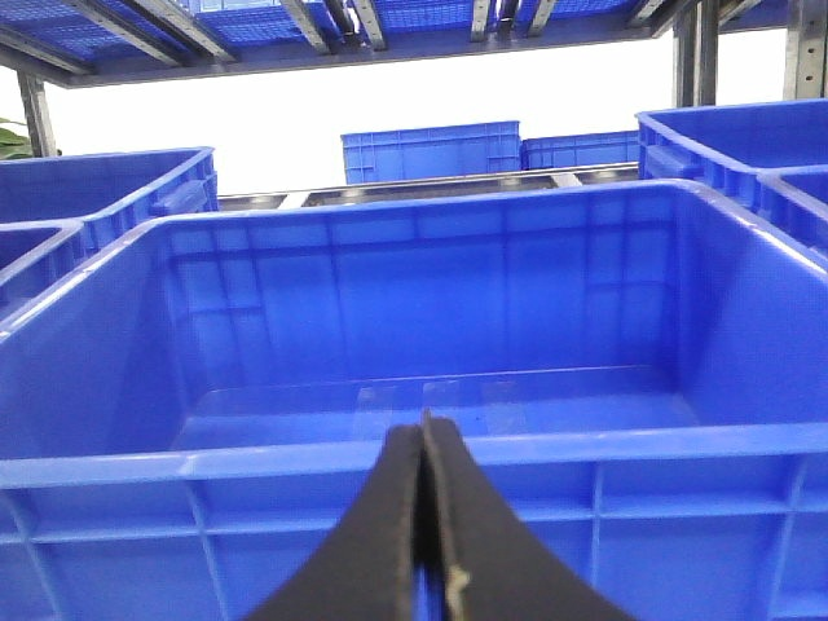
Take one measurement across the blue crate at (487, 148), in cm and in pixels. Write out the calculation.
True size ≈ 42.7 cm
Edges: (345, 159), (519, 145)
Size in pixels = √((519 − 345)² + (159 − 145)²) = 175 px
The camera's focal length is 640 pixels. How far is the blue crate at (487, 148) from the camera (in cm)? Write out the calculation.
Distance from the camera = focal length × true size / size in pixels = 640 × 42.7 / 175 = 156.2 cm
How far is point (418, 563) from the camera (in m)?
0.09
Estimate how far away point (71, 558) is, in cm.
23.7
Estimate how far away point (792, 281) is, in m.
0.34
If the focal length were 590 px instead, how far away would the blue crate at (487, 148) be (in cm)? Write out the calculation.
Distance from the camera = focal length × true size / size in pixels = 590 × 42.7 / 175 = 144.0 cm
